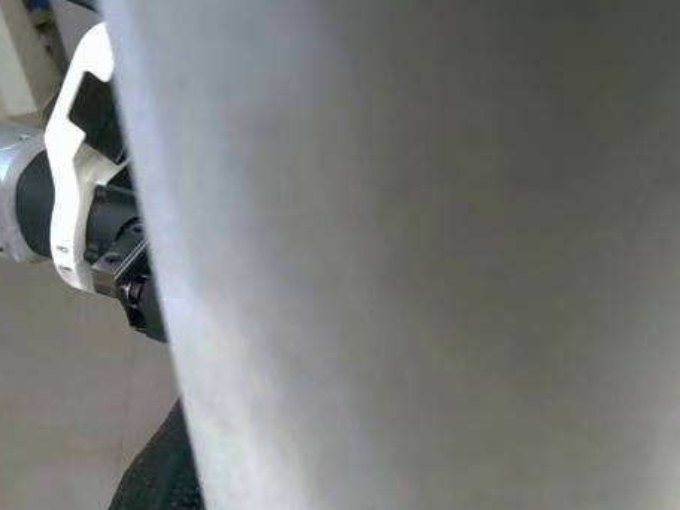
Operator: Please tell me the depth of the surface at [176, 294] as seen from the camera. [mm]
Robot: 63 mm
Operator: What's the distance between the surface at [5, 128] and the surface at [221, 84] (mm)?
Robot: 266 mm
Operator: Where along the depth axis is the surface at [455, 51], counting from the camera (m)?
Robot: 0.045 m
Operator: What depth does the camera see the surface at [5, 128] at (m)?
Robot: 0.272 m
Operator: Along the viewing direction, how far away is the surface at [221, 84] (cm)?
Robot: 5.0 cm
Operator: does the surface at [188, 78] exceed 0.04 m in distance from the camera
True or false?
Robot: true
